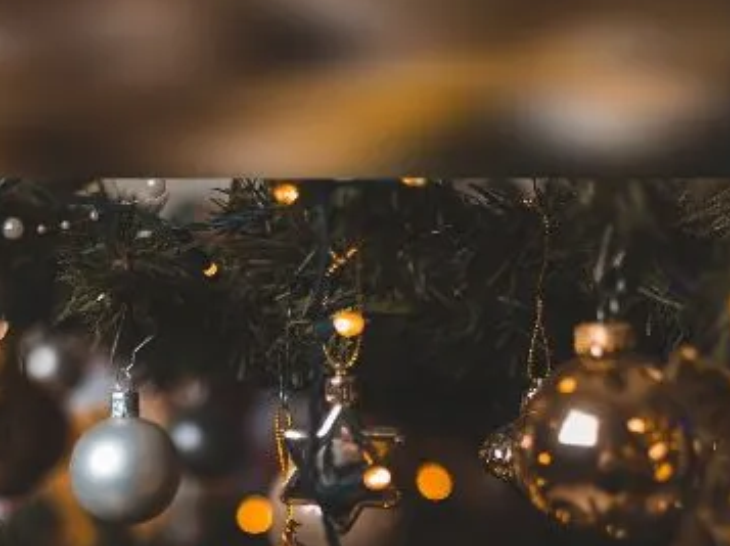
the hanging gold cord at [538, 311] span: 8.5 cm.
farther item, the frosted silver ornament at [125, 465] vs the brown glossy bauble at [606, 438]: The frosted silver ornament.
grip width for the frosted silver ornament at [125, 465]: 4.4 cm.
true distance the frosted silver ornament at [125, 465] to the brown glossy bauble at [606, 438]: 29.3 cm.
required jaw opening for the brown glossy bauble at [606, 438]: 6.8 cm.
